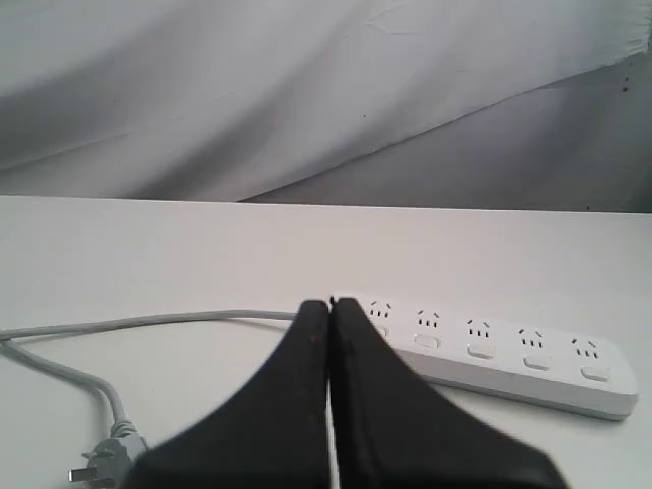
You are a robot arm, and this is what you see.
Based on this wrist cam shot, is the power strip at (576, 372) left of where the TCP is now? Nope.
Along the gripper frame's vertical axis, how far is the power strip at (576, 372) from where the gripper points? Down by 16.6 cm.
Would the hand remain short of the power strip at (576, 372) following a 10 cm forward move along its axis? Yep.
